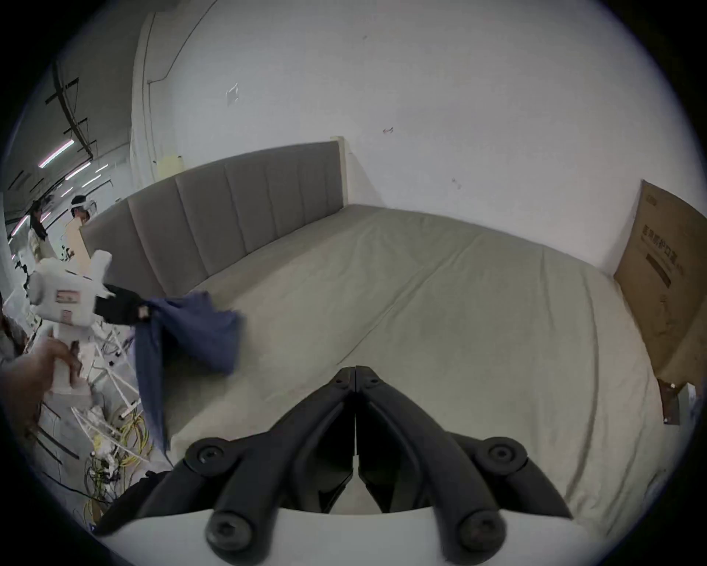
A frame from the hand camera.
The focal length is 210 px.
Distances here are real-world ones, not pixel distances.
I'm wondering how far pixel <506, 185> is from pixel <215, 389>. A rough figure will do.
111 centimeters
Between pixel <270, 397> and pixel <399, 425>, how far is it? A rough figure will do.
30 centimeters
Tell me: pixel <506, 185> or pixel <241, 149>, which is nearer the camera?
Pixel <506, 185>
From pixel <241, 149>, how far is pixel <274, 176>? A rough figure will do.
118 centimeters
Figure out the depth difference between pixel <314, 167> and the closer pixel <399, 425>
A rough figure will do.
78 centimeters
